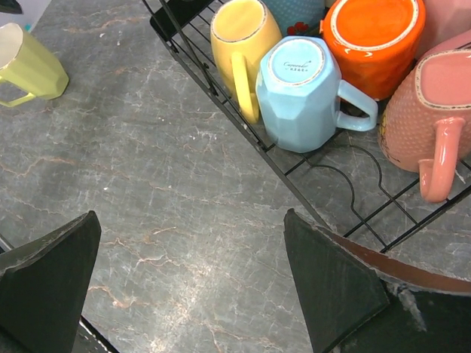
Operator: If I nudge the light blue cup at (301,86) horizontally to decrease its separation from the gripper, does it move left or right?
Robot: Left.
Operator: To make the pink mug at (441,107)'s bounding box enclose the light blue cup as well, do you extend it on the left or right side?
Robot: Left.
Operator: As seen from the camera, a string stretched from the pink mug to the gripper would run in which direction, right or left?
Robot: Left.
